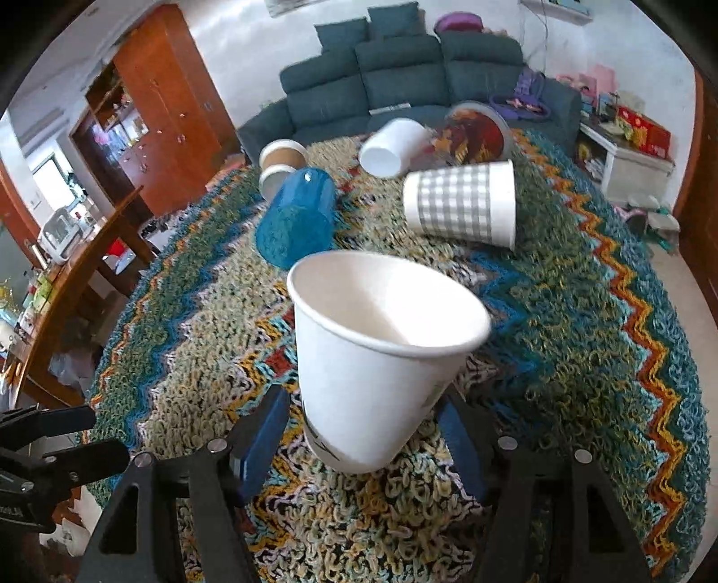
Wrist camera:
Taking depth into account, what's the distance between the point at column 404, row 471 and the point at column 445, row 325? Measure in cm. Round it. Reply in plain English.
It's about 8 cm.
Under 48 cm from the camera, the point at column 366, row 249?
Yep.
Let me know the depth of the point at column 246, row 362. Measure in cm. Round it. Reply in plain English.
I'd estimate 19 cm.
Tell me how far into the scene the point at column 404, row 471 sits, measured from the camera. Measure in cm. Round it. Reply in plain English.
12 cm from the camera.
Which is at less depth: the point at column 443, row 184 or the point at column 445, row 468? Reply in plain English.
The point at column 445, row 468, it seems.
